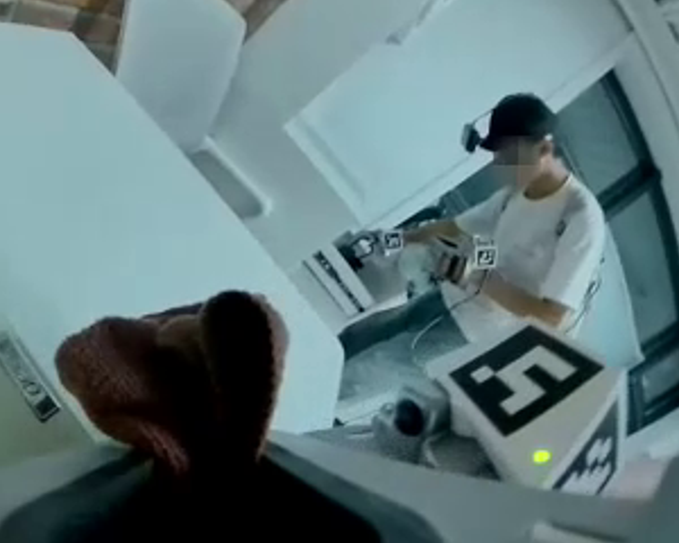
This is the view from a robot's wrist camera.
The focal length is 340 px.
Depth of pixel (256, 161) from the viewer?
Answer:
0.919 m
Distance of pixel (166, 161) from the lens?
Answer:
0.347 m
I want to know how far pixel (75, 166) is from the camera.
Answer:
0.224 m
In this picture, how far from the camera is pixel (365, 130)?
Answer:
1.990 m
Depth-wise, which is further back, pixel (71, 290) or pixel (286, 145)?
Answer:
pixel (286, 145)
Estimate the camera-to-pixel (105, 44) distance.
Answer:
0.439 m
